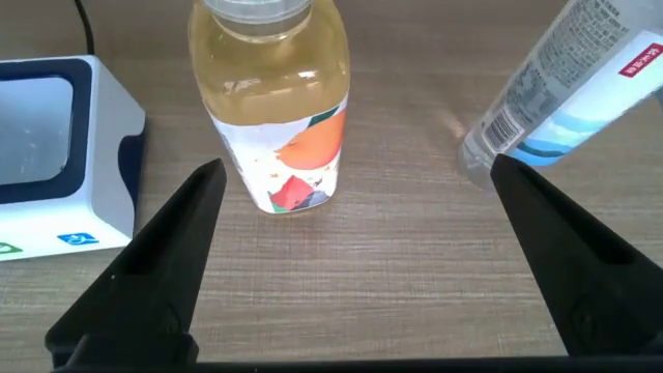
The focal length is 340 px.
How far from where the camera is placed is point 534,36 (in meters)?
0.34
